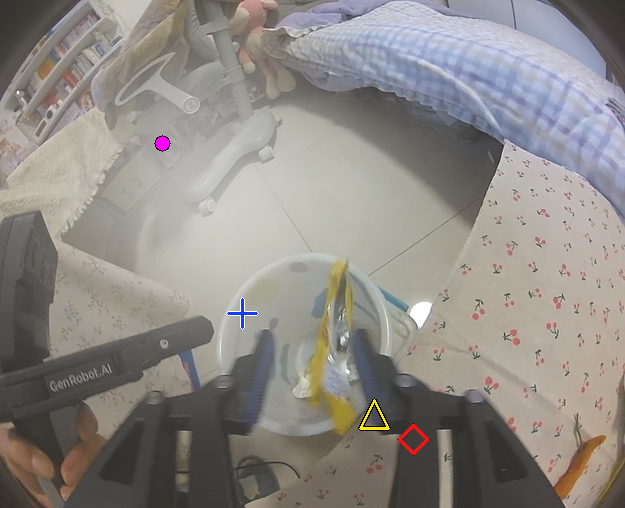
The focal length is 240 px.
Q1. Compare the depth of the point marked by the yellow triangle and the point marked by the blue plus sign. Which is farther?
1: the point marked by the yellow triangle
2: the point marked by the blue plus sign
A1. 2

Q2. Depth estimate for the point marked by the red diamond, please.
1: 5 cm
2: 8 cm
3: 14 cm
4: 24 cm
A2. 1

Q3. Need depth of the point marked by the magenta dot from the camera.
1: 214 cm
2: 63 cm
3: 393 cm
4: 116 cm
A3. 4

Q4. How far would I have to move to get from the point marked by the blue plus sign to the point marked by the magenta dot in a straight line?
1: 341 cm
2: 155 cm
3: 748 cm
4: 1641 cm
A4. 2

